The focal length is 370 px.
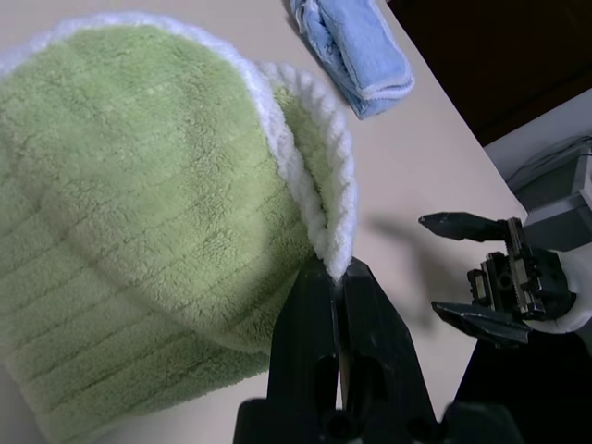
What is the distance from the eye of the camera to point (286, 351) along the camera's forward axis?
10.5 centimetres

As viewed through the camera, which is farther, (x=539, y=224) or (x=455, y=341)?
(x=539, y=224)

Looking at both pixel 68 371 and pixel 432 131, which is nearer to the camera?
pixel 68 371

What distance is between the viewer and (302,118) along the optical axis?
0.18 m

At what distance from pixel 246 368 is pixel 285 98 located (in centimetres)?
12.8

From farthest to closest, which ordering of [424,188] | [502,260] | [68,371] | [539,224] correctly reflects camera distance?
[539,224] → [424,188] → [502,260] → [68,371]

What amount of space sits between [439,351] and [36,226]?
0.33m

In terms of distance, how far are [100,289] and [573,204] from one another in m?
1.37

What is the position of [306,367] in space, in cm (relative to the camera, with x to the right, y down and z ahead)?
(0.3, 3.8, 9.8)

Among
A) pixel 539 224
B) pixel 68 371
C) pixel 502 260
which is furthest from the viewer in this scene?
pixel 539 224

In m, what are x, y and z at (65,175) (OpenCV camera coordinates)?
(-0.097, -0.021, 0.153)

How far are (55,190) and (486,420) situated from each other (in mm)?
171

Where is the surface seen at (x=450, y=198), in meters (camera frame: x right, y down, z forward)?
(0.201, -0.034, 0.479)

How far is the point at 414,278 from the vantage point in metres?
0.37

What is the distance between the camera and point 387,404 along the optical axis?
0.282 ft

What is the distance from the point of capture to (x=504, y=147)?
173.1cm

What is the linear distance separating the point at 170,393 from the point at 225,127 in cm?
12.0

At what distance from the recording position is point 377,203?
1.241 ft

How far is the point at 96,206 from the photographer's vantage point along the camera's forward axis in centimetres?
15.5

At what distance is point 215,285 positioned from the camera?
0.16 metres

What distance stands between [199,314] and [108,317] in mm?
39

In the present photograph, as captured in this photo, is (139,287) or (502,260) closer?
(139,287)

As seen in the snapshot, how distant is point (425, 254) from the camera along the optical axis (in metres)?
0.39
